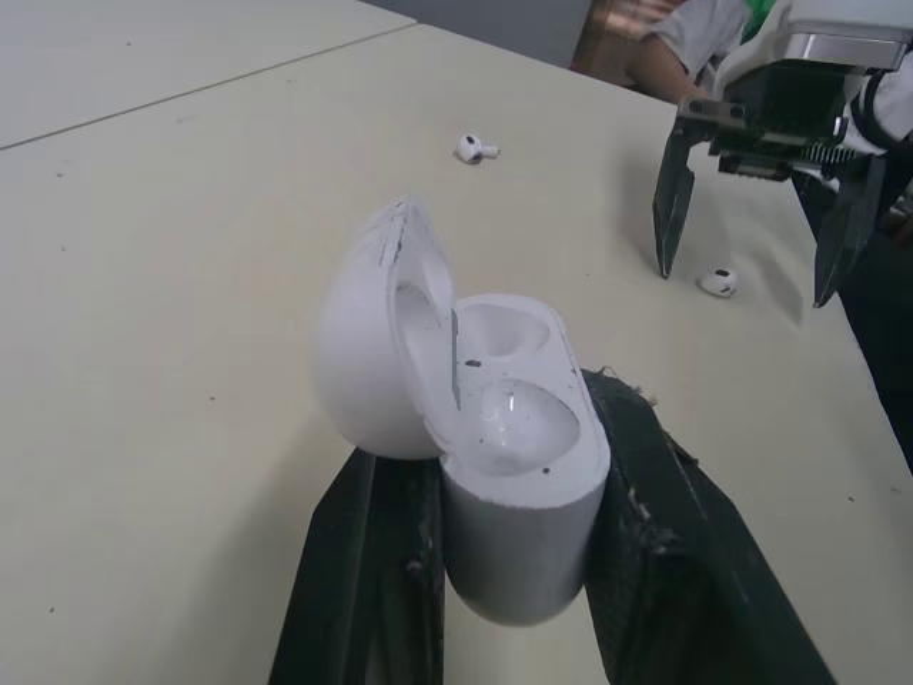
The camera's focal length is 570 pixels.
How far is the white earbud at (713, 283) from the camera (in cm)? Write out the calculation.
True span ≈ 1.9 cm
Edge pixels: (698, 283), (736, 283)
Span in pixels = 736 - 698 = 38 px
Distance from the camera = focal length * true span / span in pixels = 570 * 1.9 / 38 = 28.5 cm
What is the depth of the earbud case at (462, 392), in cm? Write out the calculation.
True span ≈ 4.9 cm
Edge pixels: (353, 243), (584, 559)
Span in pixels = sqrt((584 - 353)^2 + (559 - 243)^2) = 391 px
Distance from the camera = focal length * true span / span in pixels = 570 * 4.9 / 391 = 7.1 cm
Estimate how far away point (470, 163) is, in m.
0.337
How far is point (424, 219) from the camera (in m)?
0.089
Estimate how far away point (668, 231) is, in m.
0.280
